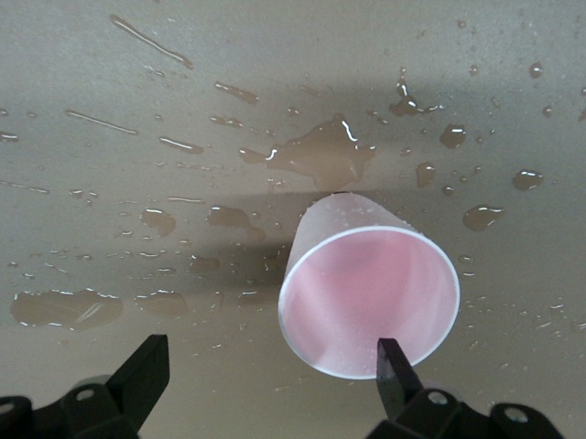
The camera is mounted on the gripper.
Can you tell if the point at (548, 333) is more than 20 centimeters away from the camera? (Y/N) Y
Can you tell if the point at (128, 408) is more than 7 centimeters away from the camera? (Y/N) Y
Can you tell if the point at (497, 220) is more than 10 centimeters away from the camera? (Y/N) Y
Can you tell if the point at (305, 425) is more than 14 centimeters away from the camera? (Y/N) Y
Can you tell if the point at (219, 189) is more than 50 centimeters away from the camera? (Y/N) N
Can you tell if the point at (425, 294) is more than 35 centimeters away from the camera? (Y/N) N
